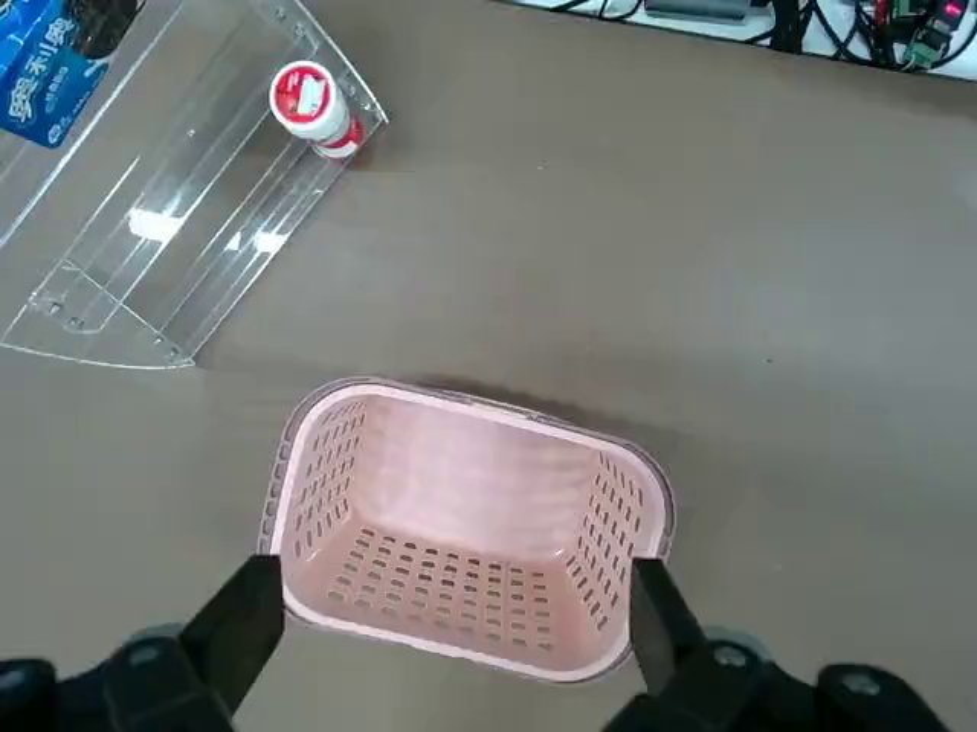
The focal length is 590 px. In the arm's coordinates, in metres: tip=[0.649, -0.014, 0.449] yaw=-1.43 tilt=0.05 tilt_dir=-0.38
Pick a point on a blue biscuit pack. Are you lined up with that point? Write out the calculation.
Blue biscuit pack: at (58, 44)
Spot straight below the gripper: (477, 410)
Error right in the picture ≈ -0.238 m
Error up in the picture ≈ 0.227 m
Picture right, in the arm's axes = (cos(yaw), sin(yaw)) = (cos(-1.43), sin(-1.43)) = (0.140, -0.990)
Picture up, in the arm's axes = (-sin(yaw), cos(yaw)) = (0.990, 0.140)
Move = error right × picture right + error up × picture up = -0.238 × (0.140, -0.990) + 0.227 × (0.990, 0.140) = (0.191, 0.267) m
Goal = tip + move = (0.649, -0.014) + (0.191, 0.267) = (0.840, 0.253) m
Length of the move = √(0.191² + 0.267²) = 0.328 m
Lined up (within 0.02 m)? 0.328 ≥ 0.02, so no
